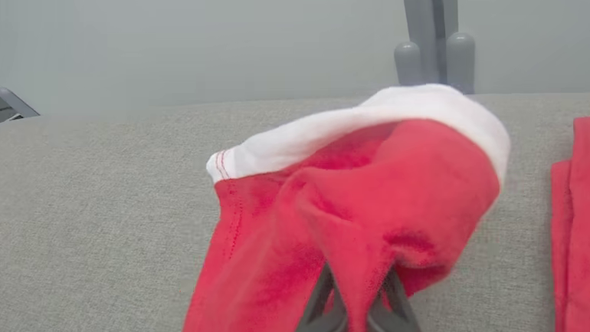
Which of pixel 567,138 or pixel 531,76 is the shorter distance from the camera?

pixel 567,138

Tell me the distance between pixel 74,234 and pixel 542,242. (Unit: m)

0.347 meters

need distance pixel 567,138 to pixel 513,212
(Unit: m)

0.076 meters

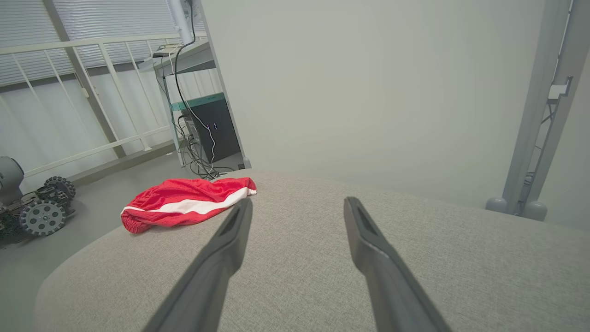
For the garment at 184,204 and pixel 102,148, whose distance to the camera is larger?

pixel 102,148

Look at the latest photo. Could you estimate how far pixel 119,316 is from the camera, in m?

0.254 meters

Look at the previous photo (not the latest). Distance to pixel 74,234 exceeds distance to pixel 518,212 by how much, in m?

0.122 meters

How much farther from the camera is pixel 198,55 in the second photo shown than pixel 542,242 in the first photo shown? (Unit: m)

0.818 meters

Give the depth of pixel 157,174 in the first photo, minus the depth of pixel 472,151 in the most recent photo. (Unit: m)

-0.173 meters

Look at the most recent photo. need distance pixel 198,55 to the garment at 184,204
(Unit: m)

0.846 meters

